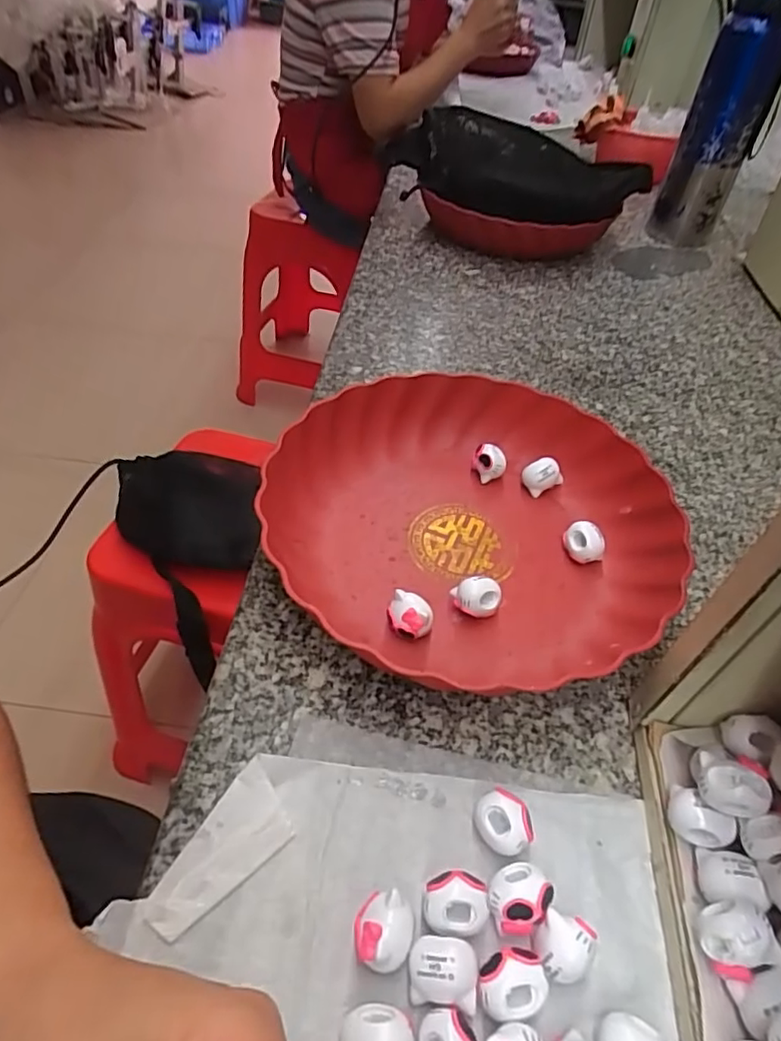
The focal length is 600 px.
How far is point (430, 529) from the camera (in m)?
0.355
